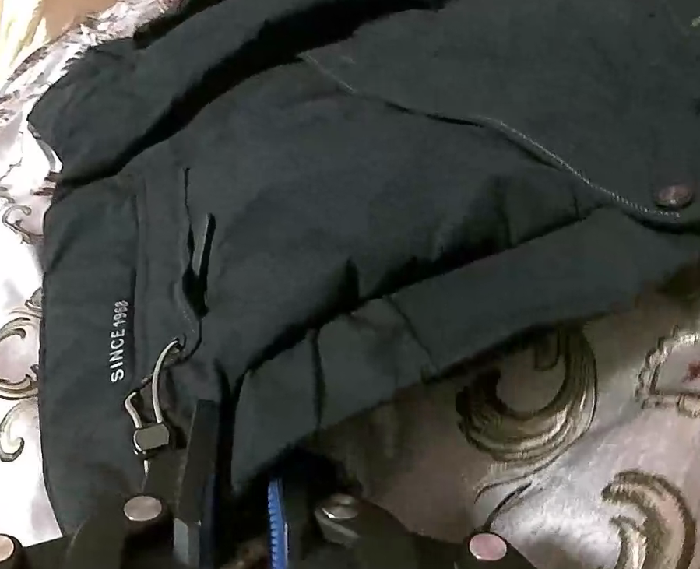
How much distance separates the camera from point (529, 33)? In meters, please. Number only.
0.239

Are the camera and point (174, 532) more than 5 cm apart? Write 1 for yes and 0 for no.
1

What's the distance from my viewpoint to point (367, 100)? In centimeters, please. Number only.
26.6

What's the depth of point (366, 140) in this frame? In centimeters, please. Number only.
22.4

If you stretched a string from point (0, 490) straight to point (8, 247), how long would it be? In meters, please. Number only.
0.236

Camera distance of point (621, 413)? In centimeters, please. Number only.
13.6

